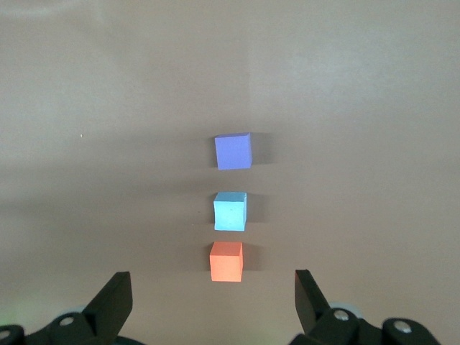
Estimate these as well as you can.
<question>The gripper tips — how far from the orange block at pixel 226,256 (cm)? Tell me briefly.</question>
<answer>It measures 42.1 centimeters.</answer>
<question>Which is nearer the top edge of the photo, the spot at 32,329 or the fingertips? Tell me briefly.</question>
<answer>The fingertips are nearer the top of the photo than the spot at 32,329.</answer>
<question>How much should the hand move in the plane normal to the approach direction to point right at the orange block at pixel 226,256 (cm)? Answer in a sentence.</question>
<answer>It's 0.3 centimeters to the right and 15.7 centimeters down in the gripper's frame.</answer>
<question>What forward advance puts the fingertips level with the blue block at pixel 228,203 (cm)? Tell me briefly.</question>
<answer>37.4 centimeters or so.</answer>
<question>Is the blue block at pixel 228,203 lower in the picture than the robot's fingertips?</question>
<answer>No.</answer>
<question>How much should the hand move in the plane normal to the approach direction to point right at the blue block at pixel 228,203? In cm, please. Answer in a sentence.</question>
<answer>It's 0.9 centimeters to the right and 4.1 centimeters down in the gripper's frame.</answer>
